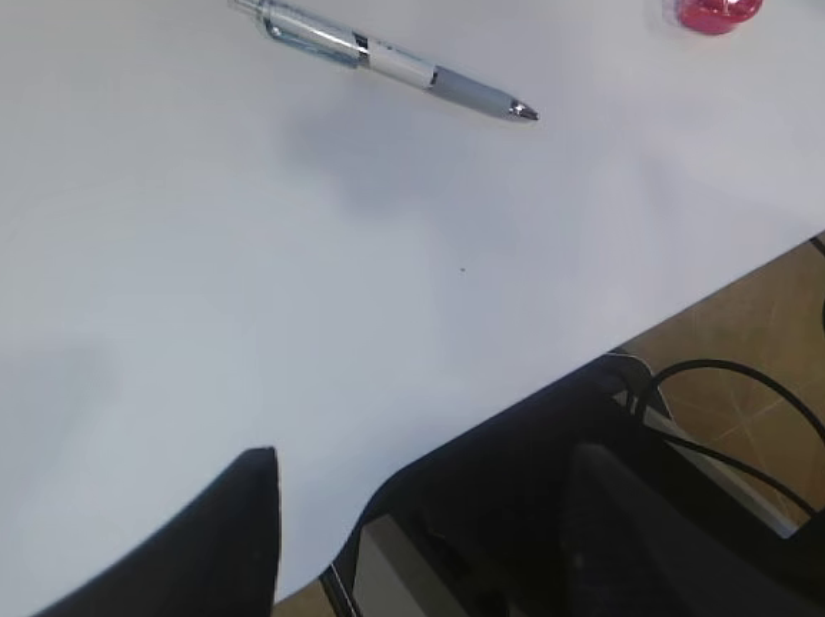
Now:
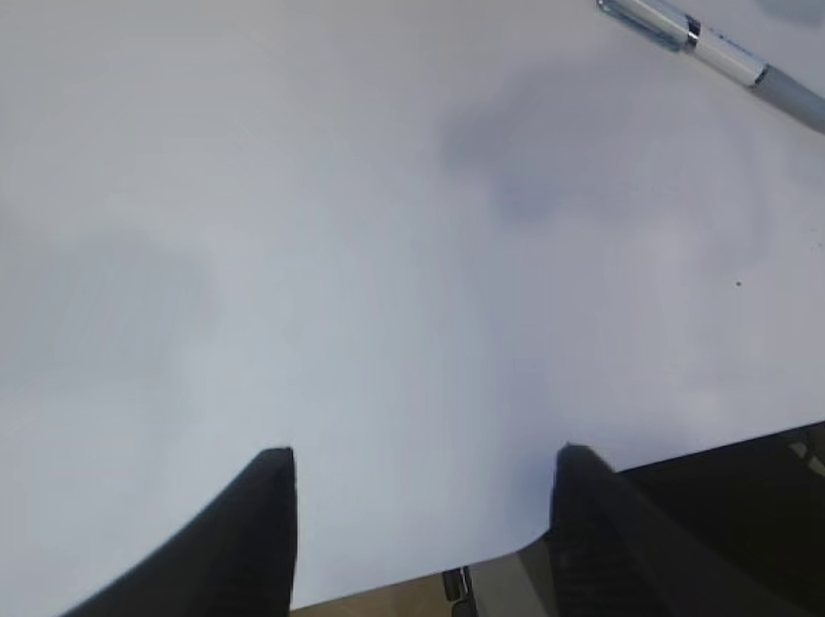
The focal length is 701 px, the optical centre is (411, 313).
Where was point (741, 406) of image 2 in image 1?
[493, 382]
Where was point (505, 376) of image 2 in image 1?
[265, 411]
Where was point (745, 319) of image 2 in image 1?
[477, 301]
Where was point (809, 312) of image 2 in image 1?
[531, 282]
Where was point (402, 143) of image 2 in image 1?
[100, 202]
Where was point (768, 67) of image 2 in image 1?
[438, 69]
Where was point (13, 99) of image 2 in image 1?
out of view
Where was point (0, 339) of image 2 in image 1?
out of view
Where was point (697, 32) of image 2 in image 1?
[365, 46]
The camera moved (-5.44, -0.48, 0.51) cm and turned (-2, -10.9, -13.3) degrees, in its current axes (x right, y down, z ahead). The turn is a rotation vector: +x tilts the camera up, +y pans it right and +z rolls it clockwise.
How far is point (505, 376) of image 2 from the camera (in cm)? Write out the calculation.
Match in image 1: (265, 411)
Lens distortion: small
Corrected for the turn = (265, 411) rotated by (2, 10.9, 13.3) degrees = (384, 364)
Disparity in x = 384 - 505 = -121 px
Pixels from centre = 384 - 411 = -27 px
Depth = (focal length * move right - pixels from centre * move ahead) / disparity = (701 * (-5.44) - (-27) * 0.51) / (-121) = (-3813.44 - (-13.77)) / (-121) = -3799.67 / (-121) = 31.4 cm
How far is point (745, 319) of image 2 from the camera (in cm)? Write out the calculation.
Match in image 1: (477, 301)
Lens distortion: small
Corrected for the turn = (477, 301) rotated by (2, 10.9, 13.3) degrees = (619, 308)
Disparity in x = 619 - 745 = -126 px
Pixels from centre = 619 - 411 = 208 px
Depth = (focal length * move right - pixels from centre * move ahead) / disparity = (701 * (-5.44) - 208 * 0.51) / (-126) = (-3813.44 - 106.08) / (-126) = -3919.52 / (-126) = 31.1 cm
